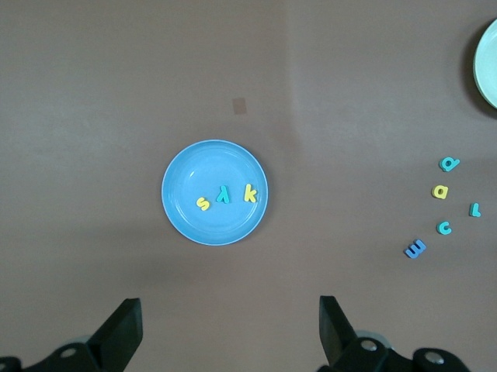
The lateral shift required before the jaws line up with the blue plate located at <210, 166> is 68 millimetres left.
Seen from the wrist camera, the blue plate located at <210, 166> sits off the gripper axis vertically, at 70 millimetres up.
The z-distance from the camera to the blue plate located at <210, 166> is 572 millimetres.
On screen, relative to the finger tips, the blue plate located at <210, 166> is higher.
